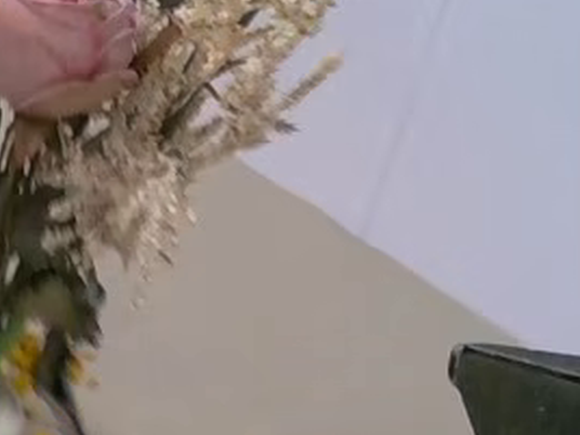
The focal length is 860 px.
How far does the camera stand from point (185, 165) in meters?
0.21

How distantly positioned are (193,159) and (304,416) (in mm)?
336

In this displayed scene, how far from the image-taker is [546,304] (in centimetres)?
65.6

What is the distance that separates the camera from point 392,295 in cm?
70.6

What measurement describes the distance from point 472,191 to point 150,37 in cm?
52.3

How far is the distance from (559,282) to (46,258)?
50.1cm

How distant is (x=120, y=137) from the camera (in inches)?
7.89

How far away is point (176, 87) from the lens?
20.0 cm

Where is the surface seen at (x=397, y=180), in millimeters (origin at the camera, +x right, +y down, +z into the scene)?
(84, -29, 733)

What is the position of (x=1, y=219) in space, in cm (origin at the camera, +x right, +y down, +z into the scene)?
(-7.4, 0.0, 21.1)

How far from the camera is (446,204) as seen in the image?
704 millimetres

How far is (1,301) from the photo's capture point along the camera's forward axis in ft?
0.73

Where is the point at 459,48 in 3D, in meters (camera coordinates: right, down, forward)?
(0.123, -0.125, 0.685)

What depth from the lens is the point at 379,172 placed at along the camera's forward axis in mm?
742

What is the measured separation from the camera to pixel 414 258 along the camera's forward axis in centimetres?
72.9

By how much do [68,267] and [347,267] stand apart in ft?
1.71
